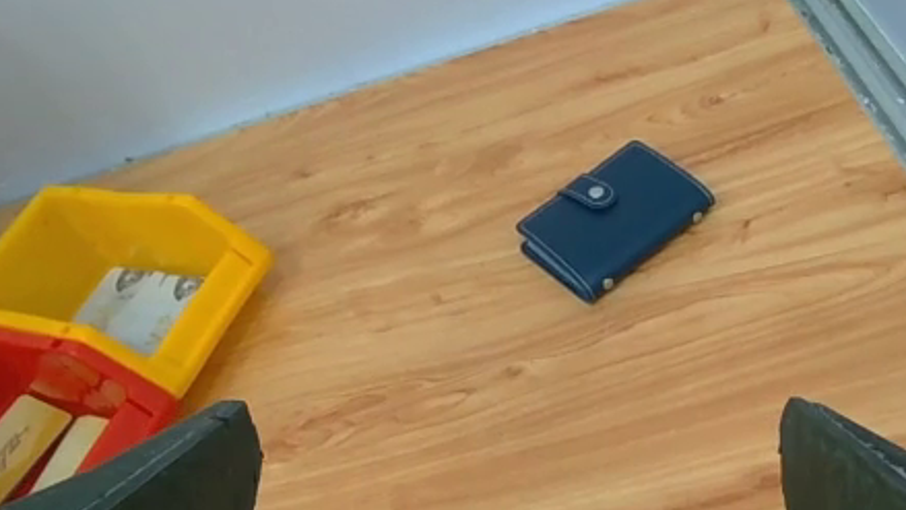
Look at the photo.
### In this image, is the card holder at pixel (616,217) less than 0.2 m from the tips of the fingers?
No

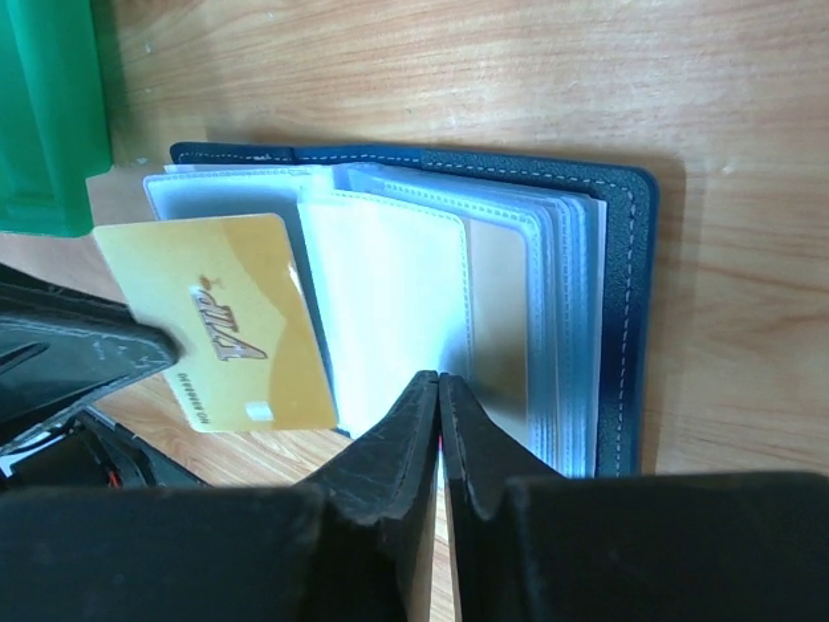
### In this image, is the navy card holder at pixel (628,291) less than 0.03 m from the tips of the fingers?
No

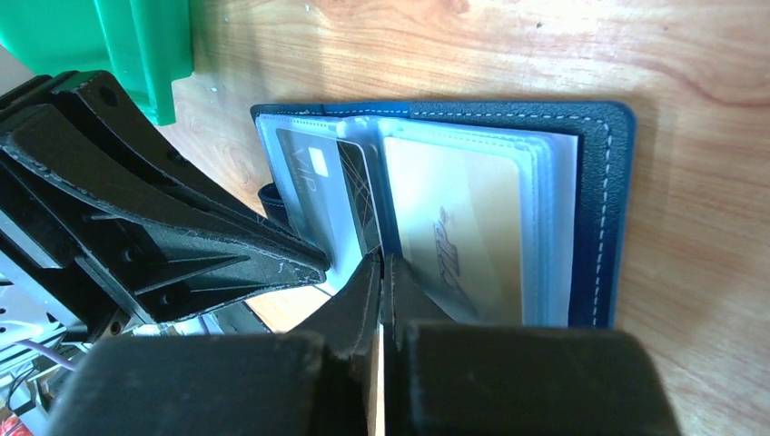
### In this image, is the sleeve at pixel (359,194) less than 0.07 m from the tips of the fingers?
Yes

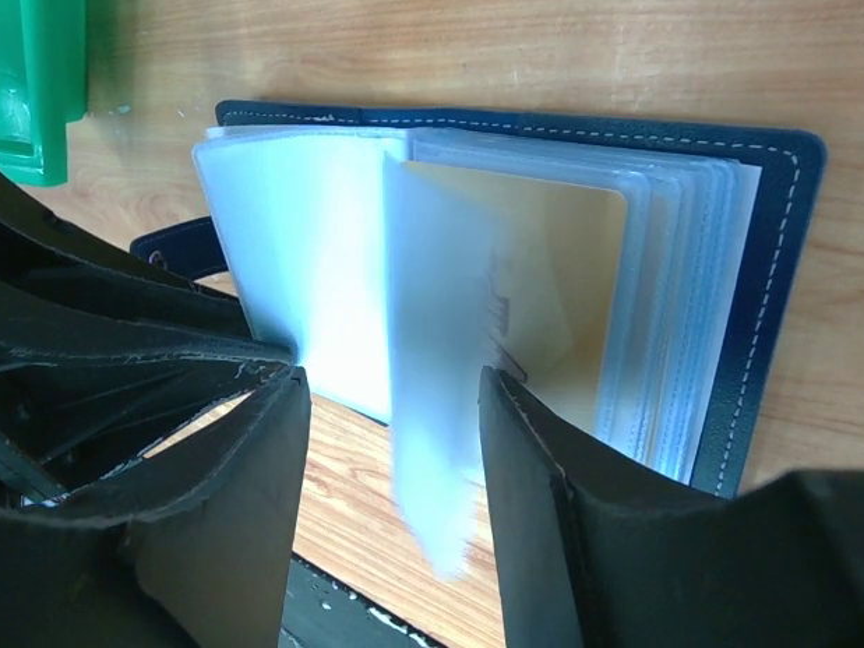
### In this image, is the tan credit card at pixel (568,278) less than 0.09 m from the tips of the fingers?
Yes

